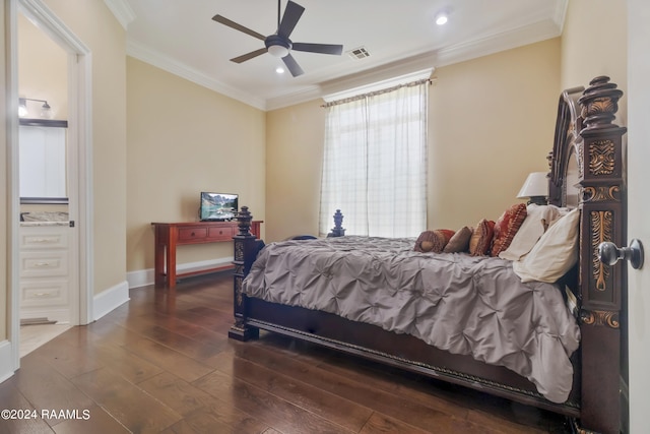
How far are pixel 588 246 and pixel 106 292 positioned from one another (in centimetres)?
375

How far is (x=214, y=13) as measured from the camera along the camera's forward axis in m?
3.29

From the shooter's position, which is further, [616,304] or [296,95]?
[296,95]

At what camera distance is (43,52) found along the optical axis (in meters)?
3.21

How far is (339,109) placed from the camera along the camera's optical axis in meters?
4.98

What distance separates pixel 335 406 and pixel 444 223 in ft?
10.2

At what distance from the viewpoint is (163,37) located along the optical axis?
12.3 feet

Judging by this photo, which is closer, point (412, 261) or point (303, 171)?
point (412, 261)

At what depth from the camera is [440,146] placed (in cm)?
408

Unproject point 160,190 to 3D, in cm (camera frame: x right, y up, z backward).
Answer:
(-239, 38, -426)

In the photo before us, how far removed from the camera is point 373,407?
4.91 feet

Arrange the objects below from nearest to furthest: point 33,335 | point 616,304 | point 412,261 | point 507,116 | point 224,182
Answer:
1. point 616,304
2. point 412,261
3. point 33,335
4. point 507,116
5. point 224,182

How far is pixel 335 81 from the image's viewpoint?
16.1 feet

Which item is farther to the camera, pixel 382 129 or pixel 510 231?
pixel 382 129

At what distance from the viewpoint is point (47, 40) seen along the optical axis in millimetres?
3236

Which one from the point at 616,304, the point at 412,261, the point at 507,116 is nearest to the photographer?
the point at 616,304

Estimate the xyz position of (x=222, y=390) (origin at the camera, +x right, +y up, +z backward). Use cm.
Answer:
(-57, -97, -163)

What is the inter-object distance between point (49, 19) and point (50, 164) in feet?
5.01

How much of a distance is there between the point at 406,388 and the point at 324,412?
20.0 inches

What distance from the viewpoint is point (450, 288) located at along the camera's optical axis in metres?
1.55

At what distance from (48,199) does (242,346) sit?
8.54ft

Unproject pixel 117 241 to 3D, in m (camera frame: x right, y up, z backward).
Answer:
(-2.23, -0.26, -3.14)

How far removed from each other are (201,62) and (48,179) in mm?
2541
